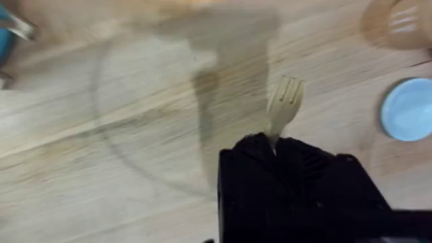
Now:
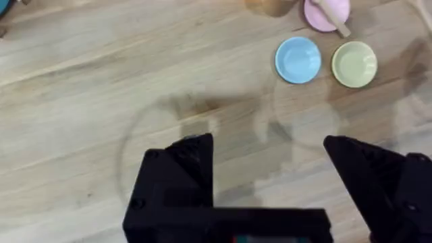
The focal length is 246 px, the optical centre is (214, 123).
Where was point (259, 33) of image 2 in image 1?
[364, 71]
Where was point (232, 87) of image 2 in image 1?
[319, 144]
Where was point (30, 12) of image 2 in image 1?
[40, 51]
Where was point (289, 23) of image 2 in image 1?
[411, 55]
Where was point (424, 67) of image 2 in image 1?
out of view
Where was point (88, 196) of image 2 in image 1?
out of view
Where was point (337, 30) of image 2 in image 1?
out of view
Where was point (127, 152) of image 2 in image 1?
[186, 223]
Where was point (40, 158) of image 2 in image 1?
[84, 232]
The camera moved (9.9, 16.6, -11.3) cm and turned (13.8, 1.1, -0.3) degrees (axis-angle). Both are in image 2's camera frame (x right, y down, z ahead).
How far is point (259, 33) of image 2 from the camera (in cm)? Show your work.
In image 1: (364, 71)
Lens distortion: small
With the camera's turn undone = (364, 71) rotated by (-13.8, -1.1, 0.3) degrees = (355, 132)
Disparity in y = 132 - 33 = 99 px
Pixels from centre = 132 - 123 = 9 px
Depth = (focal length * move down - pixels from centre * move ahead) / disparity = (246 * 16.6 - 9 * (-11.3)) / 99 = (4083.6 - (-101.7)) / 99 = 4185.3 / 99 = 42.3 cm
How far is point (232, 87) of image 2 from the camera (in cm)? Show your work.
In image 1: (319, 144)
Lens distortion: small
With the camera's turn undone = (319, 144) rotated by (-13.8, -1.1, 0.3) degrees = (318, 206)
Disparity in y = 206 - 87 = 119 px
Pixels from centre = 206 - 123 = 83 px
Depth = (focal length * move down - pixels from centre * move ahead) / disparity = (246 * 16.6 - 83 * (-11.3)) / 119 = (4083.6 - (-937.9)) / 119 = 5021.5 / 119 = 42.2 cm
